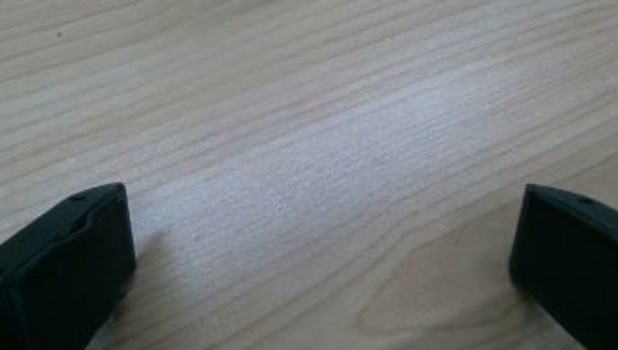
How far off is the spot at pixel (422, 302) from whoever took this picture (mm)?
around 96 millimetres

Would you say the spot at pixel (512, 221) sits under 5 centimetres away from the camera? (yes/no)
no

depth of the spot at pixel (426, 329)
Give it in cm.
around 9.4 centimetres

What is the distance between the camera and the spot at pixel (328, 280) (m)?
around 0.097 metres

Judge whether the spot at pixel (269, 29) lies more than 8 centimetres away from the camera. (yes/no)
yes

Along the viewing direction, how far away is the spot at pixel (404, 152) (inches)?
around 4.5 inches

